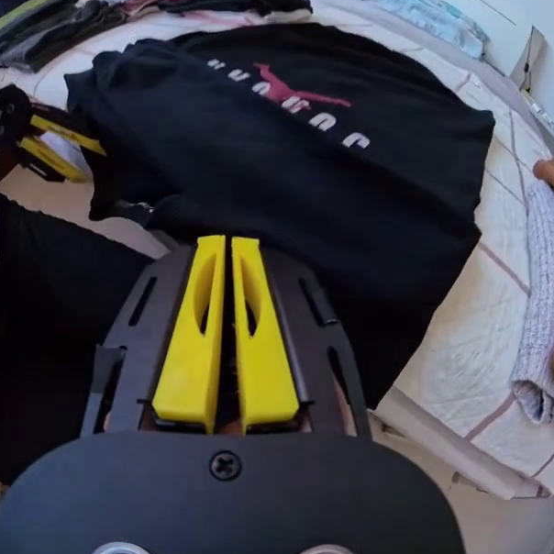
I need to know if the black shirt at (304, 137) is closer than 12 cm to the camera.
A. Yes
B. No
B. No
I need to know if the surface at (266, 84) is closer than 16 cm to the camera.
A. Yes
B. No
B. No
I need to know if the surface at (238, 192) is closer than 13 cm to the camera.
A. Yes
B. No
B. No
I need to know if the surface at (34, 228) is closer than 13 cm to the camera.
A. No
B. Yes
A. No
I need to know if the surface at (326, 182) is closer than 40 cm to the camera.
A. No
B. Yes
B. Yes
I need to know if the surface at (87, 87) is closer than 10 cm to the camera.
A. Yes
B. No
B. No
